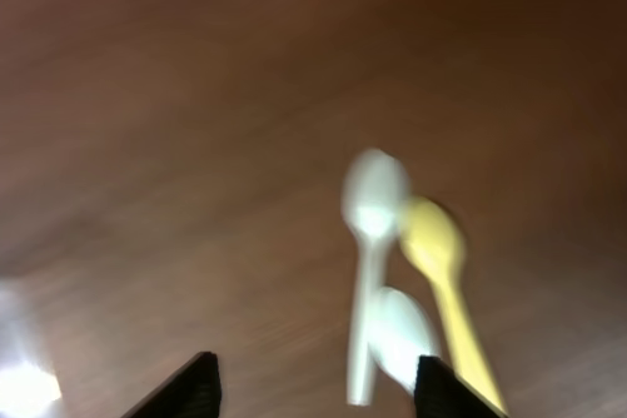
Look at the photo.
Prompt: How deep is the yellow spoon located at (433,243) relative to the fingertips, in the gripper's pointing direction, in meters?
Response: 0.170

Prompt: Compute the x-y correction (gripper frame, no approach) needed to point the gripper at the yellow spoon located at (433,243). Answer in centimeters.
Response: right 7.7, then down 5.4

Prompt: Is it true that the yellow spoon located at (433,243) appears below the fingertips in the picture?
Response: no

